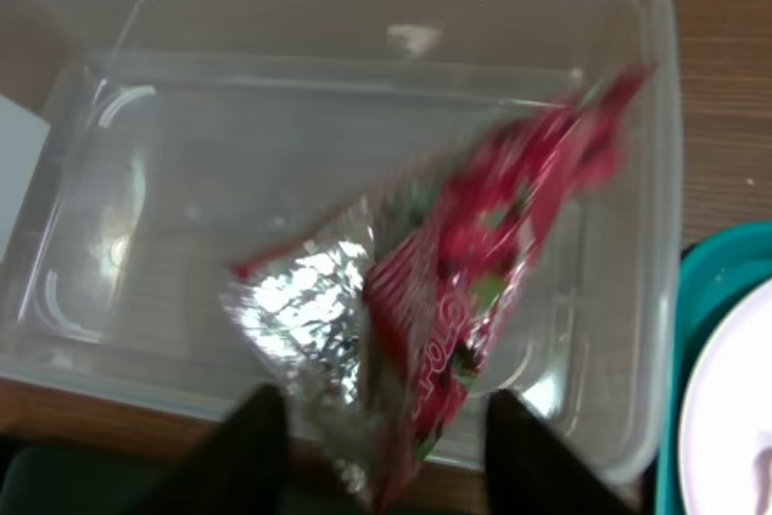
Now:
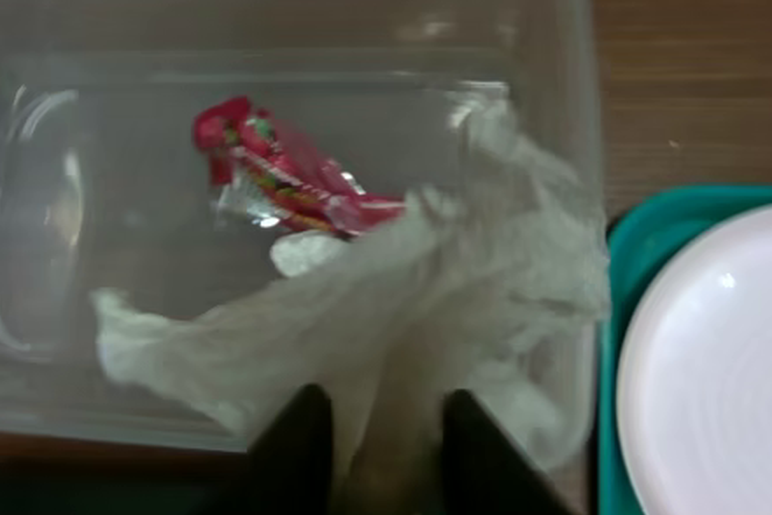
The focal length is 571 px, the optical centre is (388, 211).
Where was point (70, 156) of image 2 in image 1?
[141, 148]
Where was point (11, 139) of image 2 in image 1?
[88, 127]
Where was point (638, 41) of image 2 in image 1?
[714, 75]
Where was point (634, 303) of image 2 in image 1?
[702, 339]
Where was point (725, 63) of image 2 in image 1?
out of view
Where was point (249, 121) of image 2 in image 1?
moved
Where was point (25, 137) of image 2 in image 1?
[101, 126]
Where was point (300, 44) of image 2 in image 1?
[373, 53]
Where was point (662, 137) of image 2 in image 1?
[737, 172]
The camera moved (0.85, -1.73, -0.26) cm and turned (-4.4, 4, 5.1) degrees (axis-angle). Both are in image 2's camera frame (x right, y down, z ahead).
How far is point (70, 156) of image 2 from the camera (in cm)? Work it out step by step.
In image 1: (141, 148)
Lens distortion: small
Without the rotation = (141, 148) rotated by (4.4, -4, -5.1) degrees = (82, 125)
Disparity in y = 125 - 156 = -31 px
Pixels from centre = 125 - 211 = -86 px
Depth = (focal length * move down - pixels from centre * move ahead) / disparity = (571 * (-1.73) - (-86) * (-0.26)) / (-31) = (-987.83 - 22.36) / (-31) = -1010.19 / (-31) = 32.6 cm
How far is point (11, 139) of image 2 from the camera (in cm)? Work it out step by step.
In image 1: (88, 127)
Lens distortion: small
Without the rotation = (88, 127) rotated by (4.4, -4, -5.1) degrees = (22, 108)
Disparity in y = 108 - 139 = -31 px
Pixels from centre = 108 - 211 = -103 px
Depth = (focal length * move down - pixels from centre * move ahead) / disparity = (571 * (-1.73) - (-103) * (-0.26)) / (-31) = (-987.83 - 26.78) / (-31) = -1014.61 / (-31) = 32.7 cm
